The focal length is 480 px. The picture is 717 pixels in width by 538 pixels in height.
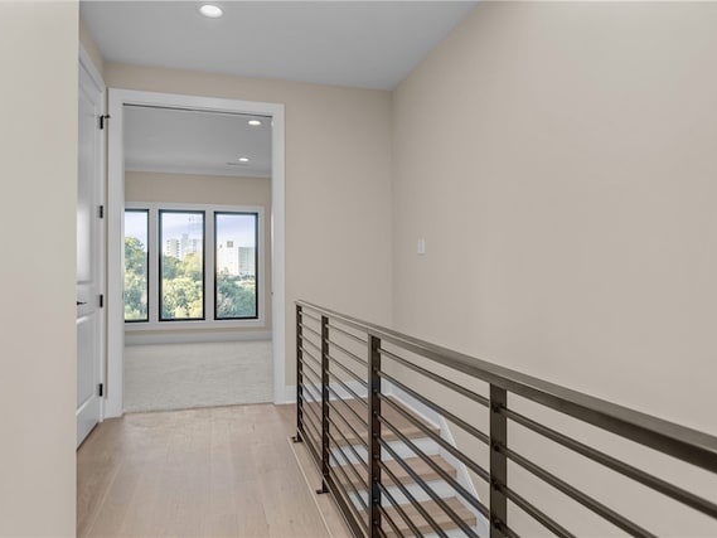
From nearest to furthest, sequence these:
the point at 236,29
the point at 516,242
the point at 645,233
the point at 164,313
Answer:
1. the point at 645,233
2. the point at 516,242
3. the point at 236,29
4. the point at 164,313

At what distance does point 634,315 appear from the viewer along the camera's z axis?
1.73 metres

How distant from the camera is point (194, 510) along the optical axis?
217cm

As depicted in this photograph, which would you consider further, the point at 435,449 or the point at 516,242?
the point at 435,449

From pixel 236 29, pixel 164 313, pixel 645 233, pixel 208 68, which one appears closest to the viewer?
pixel 645 233

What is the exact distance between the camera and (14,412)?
1.12 metres

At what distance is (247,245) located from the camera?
25.4 feet

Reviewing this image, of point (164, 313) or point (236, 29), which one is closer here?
point (236, 29)

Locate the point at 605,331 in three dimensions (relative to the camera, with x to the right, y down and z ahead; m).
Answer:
(0.94, 0.24, 1.86)

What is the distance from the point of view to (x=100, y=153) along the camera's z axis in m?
3.32

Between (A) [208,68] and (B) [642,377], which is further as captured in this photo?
(A) [208,68]

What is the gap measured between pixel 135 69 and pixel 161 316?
4.63 m

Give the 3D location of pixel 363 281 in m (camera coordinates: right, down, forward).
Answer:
(0.04, 0.11, 4.01)

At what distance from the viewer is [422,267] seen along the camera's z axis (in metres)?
3.51

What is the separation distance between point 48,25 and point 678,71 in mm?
1926

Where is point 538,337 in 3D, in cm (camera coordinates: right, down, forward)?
(83, 31, 224)

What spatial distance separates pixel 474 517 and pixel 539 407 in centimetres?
84

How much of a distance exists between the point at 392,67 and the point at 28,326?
10.1ft

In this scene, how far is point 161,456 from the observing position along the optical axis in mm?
2765

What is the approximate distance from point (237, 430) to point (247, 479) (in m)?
0.78

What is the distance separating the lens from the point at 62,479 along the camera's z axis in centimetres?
150

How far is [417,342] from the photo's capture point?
53.6 inches

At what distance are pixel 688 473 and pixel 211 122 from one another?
4675 millimetres
